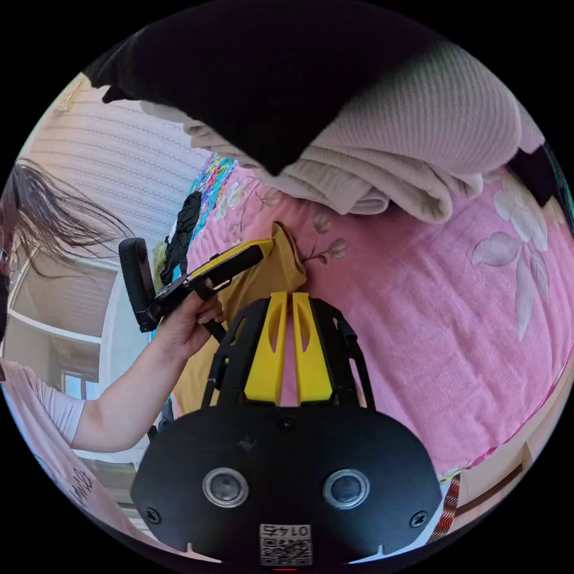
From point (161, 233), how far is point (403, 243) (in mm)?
1892

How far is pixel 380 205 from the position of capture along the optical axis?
10.0 centimetres

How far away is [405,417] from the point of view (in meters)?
0.091

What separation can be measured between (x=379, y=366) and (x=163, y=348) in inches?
9.31

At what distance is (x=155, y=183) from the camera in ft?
3.239

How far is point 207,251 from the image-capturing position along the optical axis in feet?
1.359

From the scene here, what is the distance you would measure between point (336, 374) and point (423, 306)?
92 millimetres

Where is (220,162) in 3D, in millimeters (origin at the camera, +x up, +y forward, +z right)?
(647, 641, -330)

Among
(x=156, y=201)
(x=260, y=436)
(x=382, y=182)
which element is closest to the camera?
(x=260, y=436)

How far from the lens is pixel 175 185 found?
3.580 ft

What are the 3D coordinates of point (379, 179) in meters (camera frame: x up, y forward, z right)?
(0.065, 0.074, 0.052)

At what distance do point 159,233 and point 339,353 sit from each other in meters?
1.896

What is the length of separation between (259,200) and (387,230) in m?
0.238

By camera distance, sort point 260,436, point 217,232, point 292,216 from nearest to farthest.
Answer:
1. point 260,436
2. point 292,216
3. point 217,232

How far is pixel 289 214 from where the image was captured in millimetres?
219

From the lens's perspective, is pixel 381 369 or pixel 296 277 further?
pixel 296 277

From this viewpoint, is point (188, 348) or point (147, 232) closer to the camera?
point (188, 348)

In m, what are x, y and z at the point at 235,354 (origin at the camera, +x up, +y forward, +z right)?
(-0.028, 0.073, -0.024)

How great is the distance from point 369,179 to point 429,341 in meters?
0.116

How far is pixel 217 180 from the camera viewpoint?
58.2 centimetres

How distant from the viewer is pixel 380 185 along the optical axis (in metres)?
0.076

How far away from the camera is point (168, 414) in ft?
1.801

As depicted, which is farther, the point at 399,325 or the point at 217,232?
the point at 217,232
